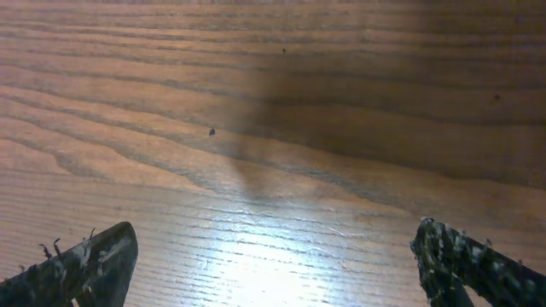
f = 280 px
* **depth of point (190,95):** 158 millimetres
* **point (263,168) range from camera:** 151 millimetres
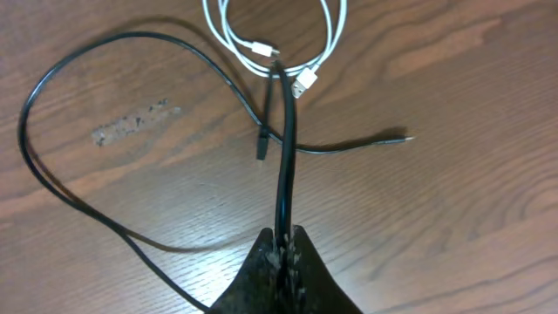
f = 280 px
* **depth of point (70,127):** 249 millimetres
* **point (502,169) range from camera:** 278 millimetres
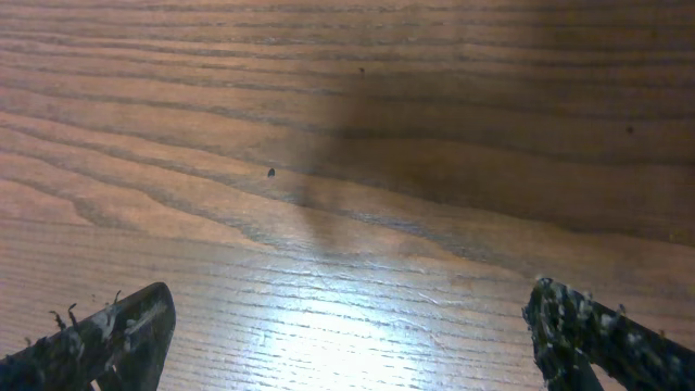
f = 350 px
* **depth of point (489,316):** 140 millimetres
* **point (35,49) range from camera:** 183 millimetres
